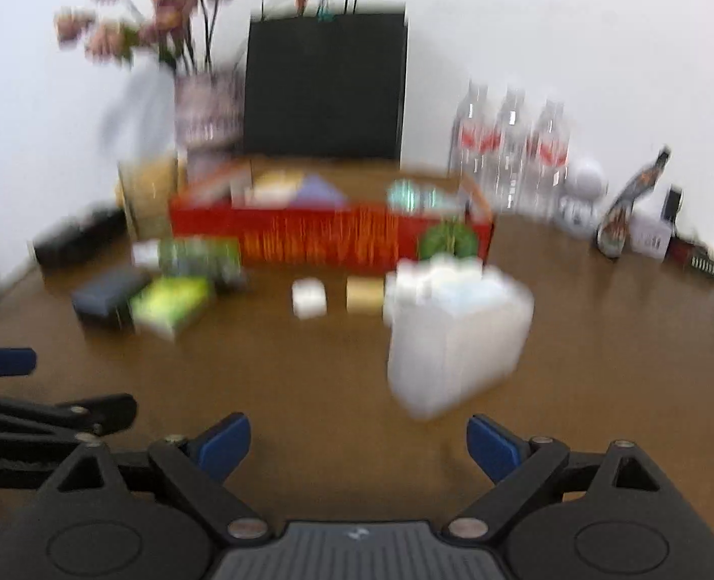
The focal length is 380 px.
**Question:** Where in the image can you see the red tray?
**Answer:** (x=328, y=232)

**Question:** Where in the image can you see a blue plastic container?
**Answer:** I can't spot any blue plastic container.

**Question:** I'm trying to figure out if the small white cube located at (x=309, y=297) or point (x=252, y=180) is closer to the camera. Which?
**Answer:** The small white cube located at (x=309, y=297).

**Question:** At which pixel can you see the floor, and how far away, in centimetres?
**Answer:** I'd need a view that shows the floor, and this one doesn't.

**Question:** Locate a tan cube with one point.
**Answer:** (x=365, y=294)

